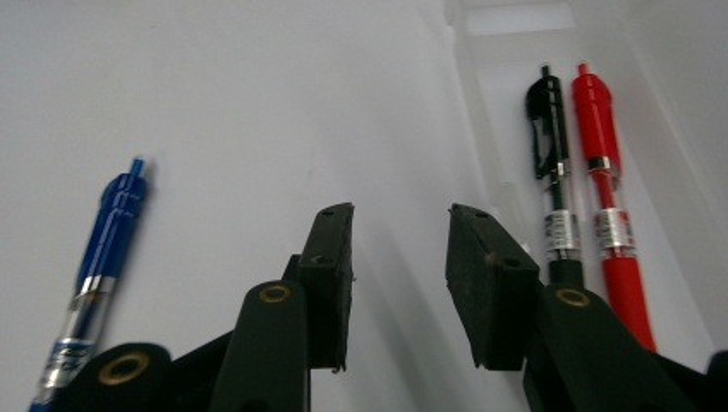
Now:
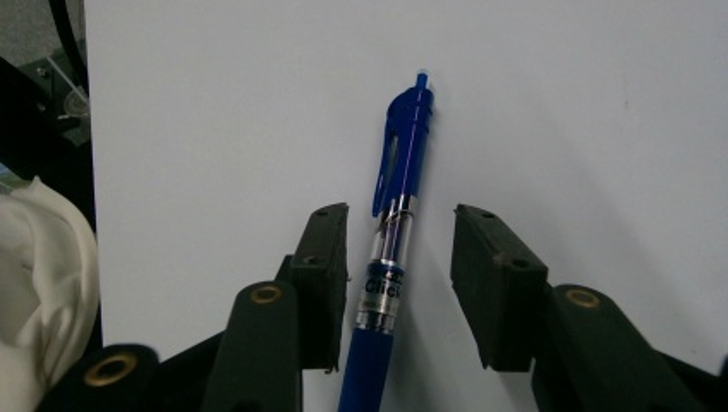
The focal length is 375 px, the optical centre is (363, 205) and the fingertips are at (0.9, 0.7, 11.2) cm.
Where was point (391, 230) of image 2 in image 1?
[81, 307]
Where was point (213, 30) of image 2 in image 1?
out of view
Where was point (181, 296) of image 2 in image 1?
out of view
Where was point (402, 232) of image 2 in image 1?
[95, 310]
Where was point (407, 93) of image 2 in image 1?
[119, 179]
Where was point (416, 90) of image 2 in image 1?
[127, 176]
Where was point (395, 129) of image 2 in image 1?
[102, 214]
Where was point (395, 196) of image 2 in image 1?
[90, 278]
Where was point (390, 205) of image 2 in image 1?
[84, 283]
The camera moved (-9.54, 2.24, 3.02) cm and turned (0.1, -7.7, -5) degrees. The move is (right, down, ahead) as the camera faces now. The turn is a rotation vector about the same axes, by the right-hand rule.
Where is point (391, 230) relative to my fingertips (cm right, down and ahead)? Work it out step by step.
Same point in image 1: (81, 307)
Lens distortion: small
Corrected for the turn = (81, 307) rotated by (-0.1, 7.7, 5) degrees = (146, 278)
Shift in x = 146 - 391 = -245 px
Pixels from centre = 146 - 363 = -217 px
Depth = (focal length * move right - pixels from centre * move ahead) / shift = (375 * (-9.54) - (-217) * 3.02) / (-245) = (-3577.5 - (-655.34)) / (-245) = -2922.16 / (-245) = 11.9 cm
Right of the camera = (x - centre x) * depth / focal length = (391 - 363) * 11.9 / 375 = 0.9 cm
Down from the camera = (y - centre y) * depth / focal length = (230 - 205) * 11.9 / 375 = 0.8 cm
Offset = (right, down, depth) - fingertips = (0.9, 0.8, 11.9) - (0.9, 0.7, 11.2) = (0.0, 0.1, 0.7) cm
Between the fingers? maybe
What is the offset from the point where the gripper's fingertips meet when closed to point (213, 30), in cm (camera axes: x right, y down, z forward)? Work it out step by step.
Same point in image 1: out of view, so can't triangulate
Depth ~ 17.7 cm
Right of the camera = (x - centre x) * depth / focal length = (213 - 363) * 17.7 / 375 = -7.1 cm
Down from the camera = (y - centre y) * depth / focal length = (30 - 205) * 17.7 / 375 = -8.3 cm
Offset = (right, down, depth) - fingertips = (-7.1, -8.3, 17.7) - (0.9, 0.7, 11.2) = (-8.0, -9.0, 6.5) cm
Between the fingers? no
